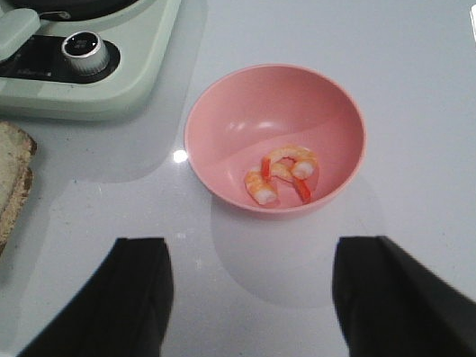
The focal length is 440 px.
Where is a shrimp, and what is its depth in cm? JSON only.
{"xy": [259, 189], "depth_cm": 35.1}
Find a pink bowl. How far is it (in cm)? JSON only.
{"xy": [261, 108], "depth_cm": 37.4}
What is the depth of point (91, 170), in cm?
38.6
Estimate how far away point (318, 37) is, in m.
0.463
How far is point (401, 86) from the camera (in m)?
0.421
